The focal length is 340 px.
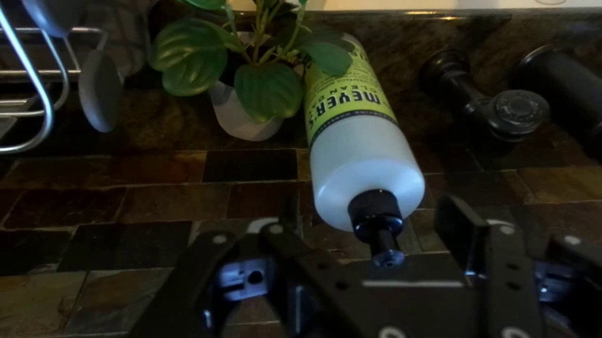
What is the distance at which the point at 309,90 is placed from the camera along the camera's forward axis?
252 mm

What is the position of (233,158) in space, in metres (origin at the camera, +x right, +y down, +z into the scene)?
(-0.074, -0.013, 0.370)

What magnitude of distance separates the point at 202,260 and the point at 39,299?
0.235 meters

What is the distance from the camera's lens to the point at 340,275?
0.090 metres

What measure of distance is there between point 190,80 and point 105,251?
0.168 m

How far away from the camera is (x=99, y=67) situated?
0.194 metres

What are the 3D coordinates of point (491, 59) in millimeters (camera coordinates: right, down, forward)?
(179, -106, 328)

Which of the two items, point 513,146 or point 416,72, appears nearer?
point 513,146

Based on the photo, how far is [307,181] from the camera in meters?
0.348

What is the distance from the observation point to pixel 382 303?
0.078 m

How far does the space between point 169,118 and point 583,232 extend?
0.398 m

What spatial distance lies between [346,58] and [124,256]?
0.773 ft

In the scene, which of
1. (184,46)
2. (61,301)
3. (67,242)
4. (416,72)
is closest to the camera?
(184,46)

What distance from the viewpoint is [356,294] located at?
0.082 metres

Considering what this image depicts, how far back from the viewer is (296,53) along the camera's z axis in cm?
25.5

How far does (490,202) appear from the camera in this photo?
32.9 cm

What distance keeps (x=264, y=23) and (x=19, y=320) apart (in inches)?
10.86

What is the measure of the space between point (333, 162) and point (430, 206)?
17.6 centimetres

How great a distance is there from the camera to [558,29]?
1.021 feet

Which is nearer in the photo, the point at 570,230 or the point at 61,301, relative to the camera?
the point at 61,301

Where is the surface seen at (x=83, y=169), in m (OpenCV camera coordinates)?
(-0.226, -0.001, 0.355)

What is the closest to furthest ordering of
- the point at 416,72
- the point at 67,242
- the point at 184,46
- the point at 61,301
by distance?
1. the point at 184,46
2. the point at 61,301
3. the point at 67,242
4. the point at 416,72

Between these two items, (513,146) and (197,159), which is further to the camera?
(197,159)
